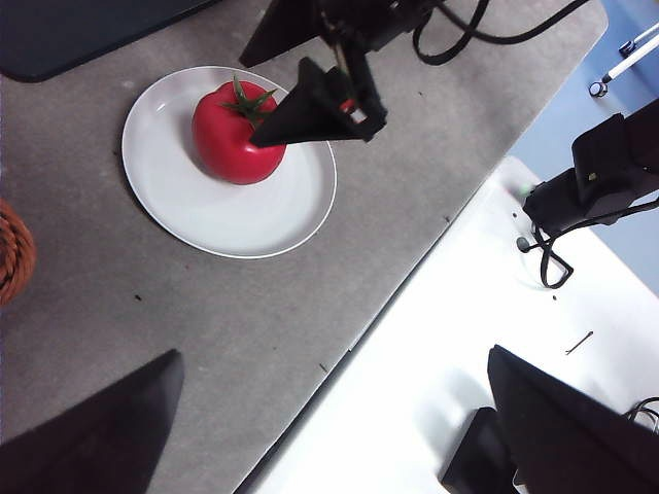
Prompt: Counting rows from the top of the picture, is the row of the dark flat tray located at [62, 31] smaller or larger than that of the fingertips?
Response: Smaller

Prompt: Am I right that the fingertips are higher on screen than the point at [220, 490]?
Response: Yep

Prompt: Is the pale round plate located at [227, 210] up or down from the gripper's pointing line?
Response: Down

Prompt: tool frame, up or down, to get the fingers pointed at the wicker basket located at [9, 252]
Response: Down

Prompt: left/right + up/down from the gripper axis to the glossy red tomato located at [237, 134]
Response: Left by 7.9 cm, up by 2.6 cm

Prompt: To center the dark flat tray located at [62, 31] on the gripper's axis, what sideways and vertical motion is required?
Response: Left by 23.3 cm, up by 10.4 cm

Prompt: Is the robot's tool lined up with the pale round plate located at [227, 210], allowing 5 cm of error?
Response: Nope

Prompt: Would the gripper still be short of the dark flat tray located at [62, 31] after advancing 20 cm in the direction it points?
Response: Yep

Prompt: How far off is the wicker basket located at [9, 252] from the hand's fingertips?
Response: 24.8 cm

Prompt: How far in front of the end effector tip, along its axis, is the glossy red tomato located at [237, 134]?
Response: 27.0 cm

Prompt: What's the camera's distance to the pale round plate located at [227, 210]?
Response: 40.6 cm

